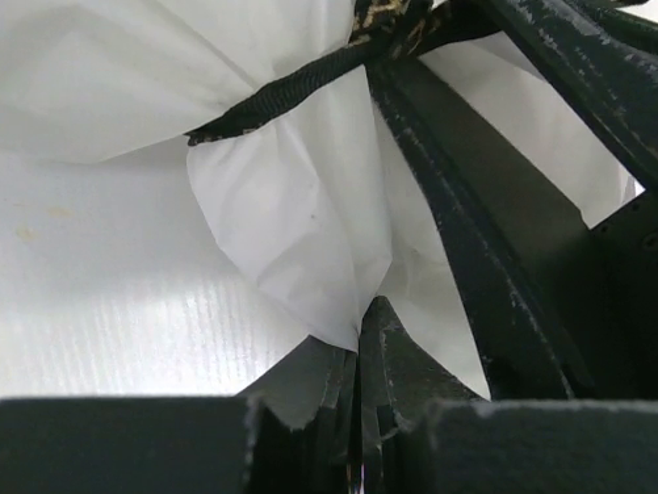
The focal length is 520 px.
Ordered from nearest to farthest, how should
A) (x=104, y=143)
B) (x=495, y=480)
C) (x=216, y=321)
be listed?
(x=495, y=480) < (x=104, y=143) < (x=216, y=321)

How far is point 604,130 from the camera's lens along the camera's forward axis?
8.1cm

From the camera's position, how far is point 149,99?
0.404ft

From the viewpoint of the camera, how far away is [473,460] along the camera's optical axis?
0.097ft

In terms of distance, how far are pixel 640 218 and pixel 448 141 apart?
0.049m

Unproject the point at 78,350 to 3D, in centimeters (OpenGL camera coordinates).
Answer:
(-8.2, -3.4, -17.2)

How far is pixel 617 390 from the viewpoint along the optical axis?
3.56 inches

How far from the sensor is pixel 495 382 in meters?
0.099

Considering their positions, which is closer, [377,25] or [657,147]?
[657,147]

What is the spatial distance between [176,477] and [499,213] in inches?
3.30

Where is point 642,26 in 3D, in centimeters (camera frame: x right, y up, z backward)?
(6.7, 4.7, -10.3)

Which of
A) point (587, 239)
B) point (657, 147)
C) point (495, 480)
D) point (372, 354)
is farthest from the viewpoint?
point (587, 239)

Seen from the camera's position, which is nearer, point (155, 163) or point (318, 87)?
point (318, 87)

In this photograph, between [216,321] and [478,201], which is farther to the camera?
[216,321]

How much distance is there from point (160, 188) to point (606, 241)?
12.8 cm

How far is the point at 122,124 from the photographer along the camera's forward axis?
135 millimetres

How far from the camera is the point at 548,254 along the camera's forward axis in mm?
102

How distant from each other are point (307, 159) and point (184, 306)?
0.302 ft

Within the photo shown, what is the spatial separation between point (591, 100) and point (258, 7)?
0.068 m

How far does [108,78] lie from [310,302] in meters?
0.073

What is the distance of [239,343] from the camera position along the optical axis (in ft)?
0.624

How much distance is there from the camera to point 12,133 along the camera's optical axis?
0.143 meters

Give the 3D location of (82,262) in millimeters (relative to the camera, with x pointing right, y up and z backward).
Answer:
(-76, -5, -163)
